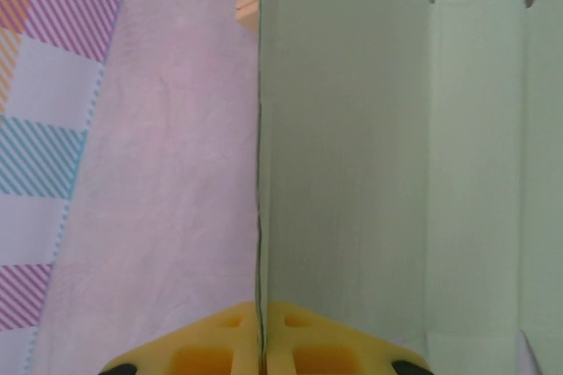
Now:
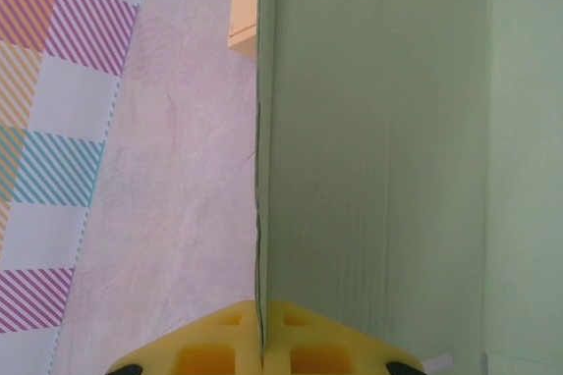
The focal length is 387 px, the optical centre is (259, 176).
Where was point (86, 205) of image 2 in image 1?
[66, 197]
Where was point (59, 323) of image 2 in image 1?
[36, 322]
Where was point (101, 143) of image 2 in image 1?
[83, 133]
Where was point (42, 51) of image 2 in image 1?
[21, 32]
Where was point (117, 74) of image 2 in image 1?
[100, 60]
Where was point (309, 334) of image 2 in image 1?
on the gripper
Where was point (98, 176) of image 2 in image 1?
[80, 166]
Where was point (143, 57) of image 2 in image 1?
[131, 41]
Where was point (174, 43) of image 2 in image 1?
[165, 26]
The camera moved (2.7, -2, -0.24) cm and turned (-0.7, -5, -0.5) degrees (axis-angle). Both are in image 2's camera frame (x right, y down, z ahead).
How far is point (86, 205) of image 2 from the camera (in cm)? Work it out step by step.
In image 1: (66, 197)
Lens distortion: small
Without the rotation = (66, 197) rotated by (0.7, 5, 0.5) degrees = (106, 190)
Parallax in x = 106 − 86 = 20 px
Pixels from centre = 106 − 259 = -153 px
Depth = (focal length × move right − pixels from centre × move ahead) ÷ parallax = (387 × 2.7 − (-153) × (-0.24)) ÷ 20 = (1044.9 − 36.72) ÷ 20 = 1008.18 ÷ 20 = 50.4 cm
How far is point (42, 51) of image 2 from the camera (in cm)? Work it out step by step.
In image 1: (21, 32)
Lens distortion: small
Without the rotation = (21, 32) rotated by (0.7, 5, 0.5) degrees = (66, 32)
Parallax in x = 66 − 42 = 24 px
Pixels from centre = 66 − 259 = -193 px
Depth = (focal length × move right − pixels from centre × move ahead) ÷ parallax = (387 × 2.7 − (-193) × (-0.24)) ÷ 24 = (1044.9 − 46.32) ÷ 24 = 998.58 ÷ 24 = 41.6 cm
